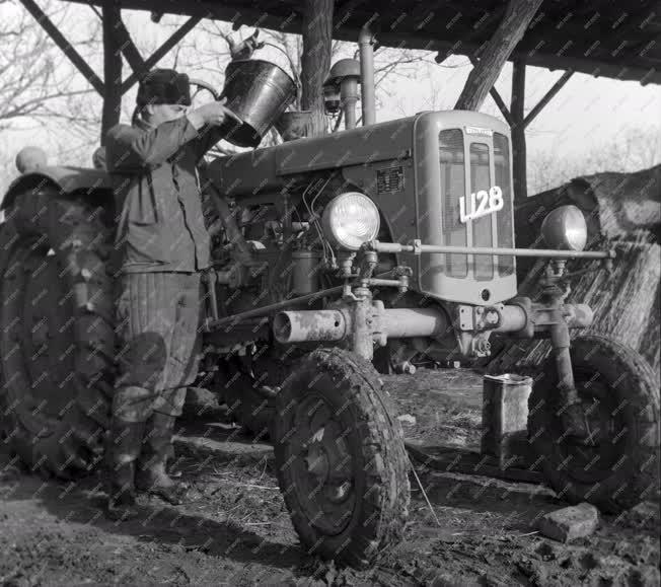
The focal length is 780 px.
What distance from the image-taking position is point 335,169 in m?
3.76

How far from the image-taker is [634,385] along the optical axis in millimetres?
3314

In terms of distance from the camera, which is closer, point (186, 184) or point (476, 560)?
point (476, 560)

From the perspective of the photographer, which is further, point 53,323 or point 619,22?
point 619,22

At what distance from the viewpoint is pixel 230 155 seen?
14.5ft

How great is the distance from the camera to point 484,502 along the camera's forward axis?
359cm

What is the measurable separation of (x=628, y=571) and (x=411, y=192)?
173 cm

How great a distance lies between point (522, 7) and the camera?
19.9 feet

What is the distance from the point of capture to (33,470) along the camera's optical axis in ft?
13.6

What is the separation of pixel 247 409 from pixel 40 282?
56.2 inches

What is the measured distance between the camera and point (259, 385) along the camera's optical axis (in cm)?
470

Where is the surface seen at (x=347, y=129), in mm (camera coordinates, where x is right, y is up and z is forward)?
(83, 818, 3893)

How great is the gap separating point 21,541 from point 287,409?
1.20 meters

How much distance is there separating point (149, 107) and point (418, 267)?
1.62 m

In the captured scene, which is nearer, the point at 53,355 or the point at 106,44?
the point at 53,355

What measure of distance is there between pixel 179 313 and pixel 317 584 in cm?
167

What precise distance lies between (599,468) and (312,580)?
1.53 metres

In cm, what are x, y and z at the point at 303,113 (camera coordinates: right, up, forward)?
(-15, 101, 438)

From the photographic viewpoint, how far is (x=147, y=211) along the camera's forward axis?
3.69 meters

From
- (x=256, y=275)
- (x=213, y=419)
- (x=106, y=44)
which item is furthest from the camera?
(x=106, y=44)

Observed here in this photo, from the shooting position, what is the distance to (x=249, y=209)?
169 inches

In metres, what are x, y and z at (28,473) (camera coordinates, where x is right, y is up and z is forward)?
(-1.62, -0.97, 4.20)

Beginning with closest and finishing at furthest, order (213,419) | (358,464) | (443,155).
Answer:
(358,464), (443,155), (213,419)
